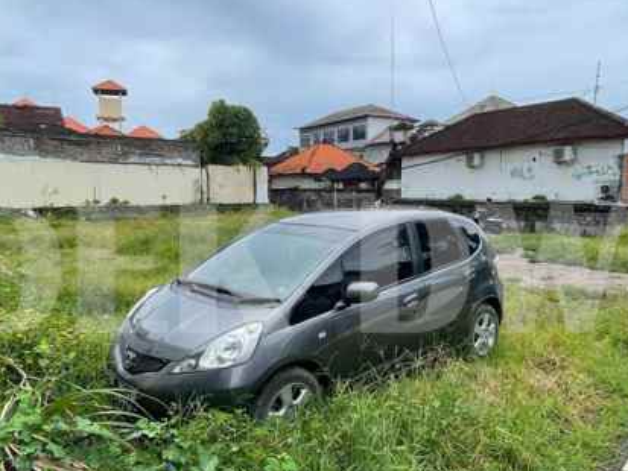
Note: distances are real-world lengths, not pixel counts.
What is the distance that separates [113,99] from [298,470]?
36.3 metres

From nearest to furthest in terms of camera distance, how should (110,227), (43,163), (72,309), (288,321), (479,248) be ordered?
(288,321) → (479,248) → (72,309) → (110,227) → (43,163)

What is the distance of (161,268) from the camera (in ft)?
25.4

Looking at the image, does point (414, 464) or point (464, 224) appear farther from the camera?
point (464, 224)

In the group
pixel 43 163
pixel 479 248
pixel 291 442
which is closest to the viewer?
pixel 291 442

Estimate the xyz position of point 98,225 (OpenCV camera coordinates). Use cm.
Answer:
(-603, -27, 1415)

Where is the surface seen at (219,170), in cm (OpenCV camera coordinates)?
(-402, -273, 2162)

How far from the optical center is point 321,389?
3.24m

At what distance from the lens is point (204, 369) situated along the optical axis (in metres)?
2.88

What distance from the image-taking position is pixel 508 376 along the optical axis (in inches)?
155

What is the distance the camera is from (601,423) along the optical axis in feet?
11.2

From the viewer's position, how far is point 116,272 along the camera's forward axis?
7499 mm

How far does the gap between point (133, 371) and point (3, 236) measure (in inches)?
376

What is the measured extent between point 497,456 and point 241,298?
1.78 meters

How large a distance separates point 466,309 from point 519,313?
2124 mm

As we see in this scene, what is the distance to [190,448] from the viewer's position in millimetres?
2316

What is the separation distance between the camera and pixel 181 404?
285cm

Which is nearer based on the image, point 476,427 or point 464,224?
point 476,427

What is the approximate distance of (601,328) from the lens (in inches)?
214

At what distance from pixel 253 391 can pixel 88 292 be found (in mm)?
4226

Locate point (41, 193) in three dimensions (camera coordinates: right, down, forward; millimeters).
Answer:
(-8895, -1355, 16540)

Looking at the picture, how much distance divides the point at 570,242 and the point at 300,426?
35.3 ft

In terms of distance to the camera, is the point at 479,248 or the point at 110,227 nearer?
the point at 479,248
